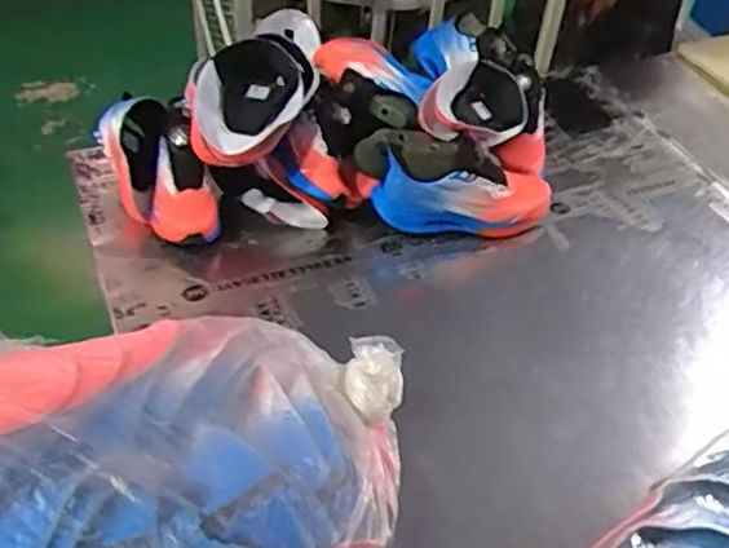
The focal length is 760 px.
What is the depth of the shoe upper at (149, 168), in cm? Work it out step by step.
Opposite edges: (126, 92), (193, 244)
Physical span ≈ 24.4 cm
Span in pixels = √((193 - 126)² + (244 - 92)²) = 166 px
Depth = focal length · physical span / span in pixels = 760 · 24.4 / 166 = 111.7 cm
